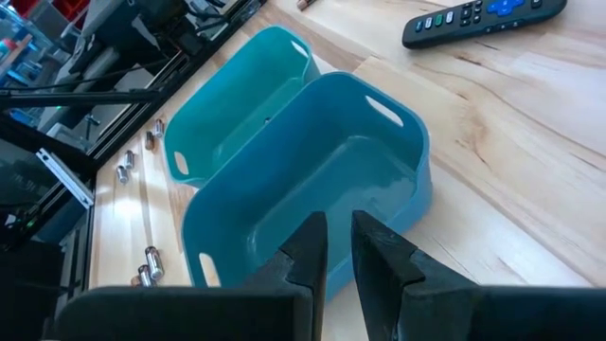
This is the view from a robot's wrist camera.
Q: If the robot picked up the battery at [152, 255] and carried it over to the remote at [476, 18], would it move up or down in the image?
A: up
Q: Going by the image alone, is the remote at [476, 18] on the right or the left of the battery at [152, 255]?
A: right
